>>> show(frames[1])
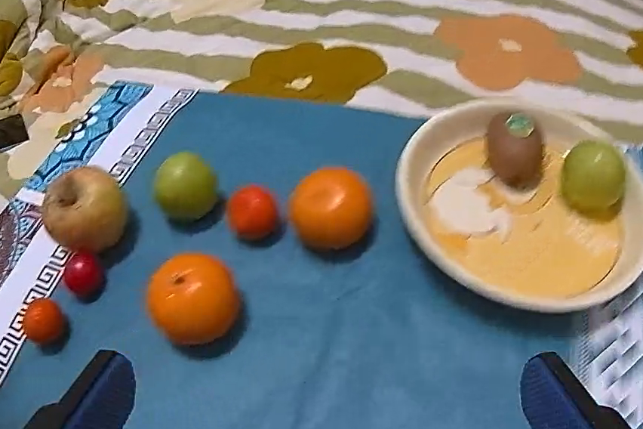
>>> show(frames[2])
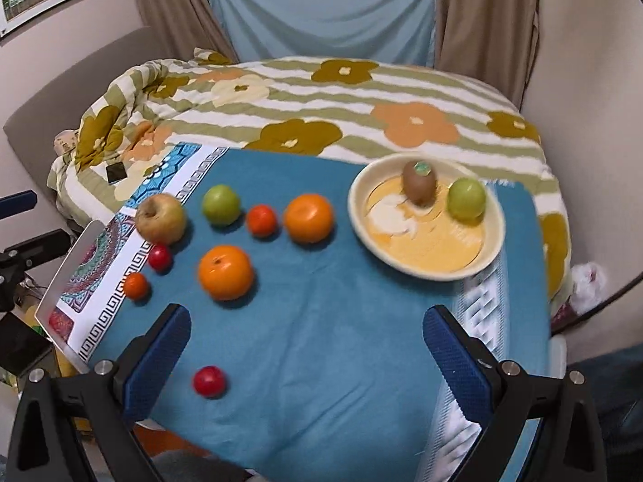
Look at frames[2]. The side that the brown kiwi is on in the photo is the right.
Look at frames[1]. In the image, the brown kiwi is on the right.
